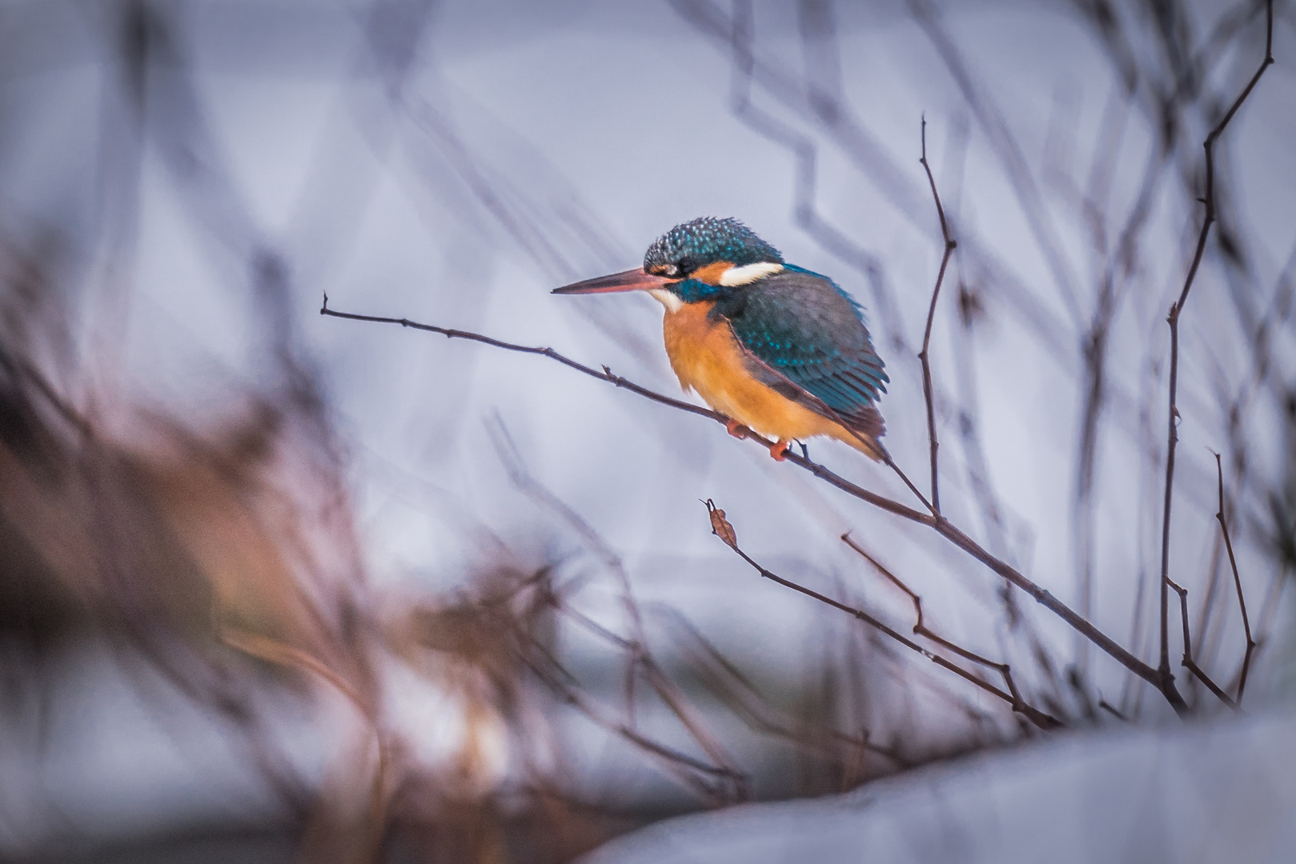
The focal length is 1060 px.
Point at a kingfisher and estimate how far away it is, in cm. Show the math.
Location: (761, 336)
Endpoints: (649, 250), (885, 450)
Size in the image = sqrt((885 - 649)^2 + (450 - 250)^2) = 309 px
Physical size ≈ 10.2 cm
Depth = focal length * physical size / size in the image = 1060 * 10.2 / 309 = 35.0 cm
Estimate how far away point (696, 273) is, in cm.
35.6
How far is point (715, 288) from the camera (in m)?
0.363
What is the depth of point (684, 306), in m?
0.372
